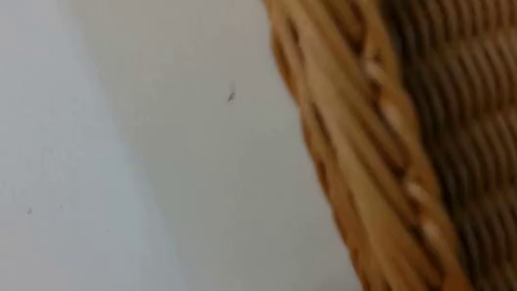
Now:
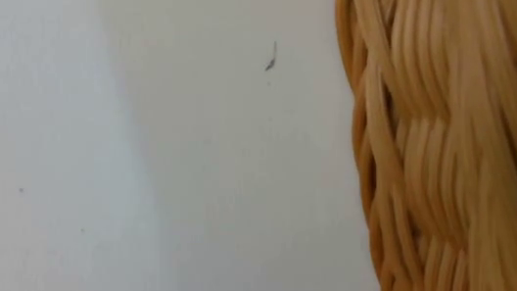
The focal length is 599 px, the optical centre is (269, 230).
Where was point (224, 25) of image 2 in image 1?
[194, 71]
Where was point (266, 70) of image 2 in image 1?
[227, 101]
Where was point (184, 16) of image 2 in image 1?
[163, 68]
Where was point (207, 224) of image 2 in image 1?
[198, 220]
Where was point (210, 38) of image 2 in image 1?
[184, 81]
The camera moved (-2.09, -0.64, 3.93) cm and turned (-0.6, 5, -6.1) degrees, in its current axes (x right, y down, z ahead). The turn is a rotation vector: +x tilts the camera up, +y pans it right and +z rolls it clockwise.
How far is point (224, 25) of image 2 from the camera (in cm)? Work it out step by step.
Same point in image 1: (194, 71)
Lens distortion: small
Without the rotation = (194, 71) rotated by (0.6, -5, 6.1) degrees = (158, 52)
Shift in x = 158 - 224 = -66 px
Pixels from centre = 158 - 269 = -111 px
Depth = (focal length × move right - pixels from centre × move ahead) / shift = (599 × (-2.09) - (-111) × 3.93) / (-66) = (-1251.91 - (-436.23)) / (-66) = -815.68 / (-66) = 12.4 cm
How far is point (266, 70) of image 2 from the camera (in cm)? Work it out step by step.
Same point in image 1: (227, 101)
Lens distortion: small
Without the rotation = (227, 101) rotated by (0.6, -5, 6.1) degrees = (188, 87)
Shift in x = 188 - 266 = -78 px
Pixels from centre = 188 - 269 = -81 px
Depth = (focal length × move right - pixels from centre × move ahead) / shift = (599 × (-2.09) - (-81) × 3.93) / (-78) = (-1251.91 - (-318.33)) / (-78) = -933.58 / (-78) = 12.0 cm
